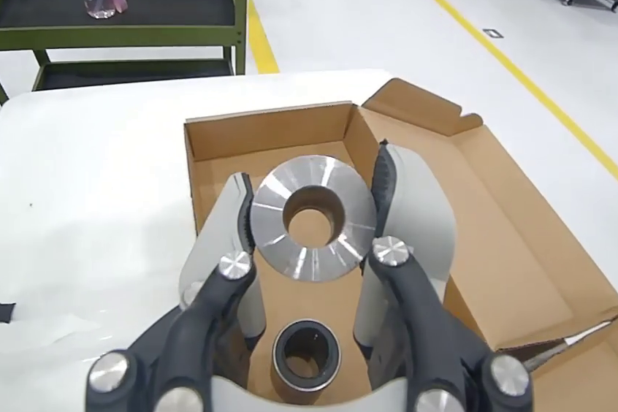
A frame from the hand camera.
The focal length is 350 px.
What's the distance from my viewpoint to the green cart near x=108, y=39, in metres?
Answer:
Roughly 0.837 metres.
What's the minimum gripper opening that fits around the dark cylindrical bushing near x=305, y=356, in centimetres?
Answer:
Looks like 4.9 centimetres.
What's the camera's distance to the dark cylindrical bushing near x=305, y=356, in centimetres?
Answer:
That's 30.0 centimetres.
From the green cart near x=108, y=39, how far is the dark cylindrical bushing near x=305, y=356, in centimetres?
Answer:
Straight line: 89.3 centimetres.
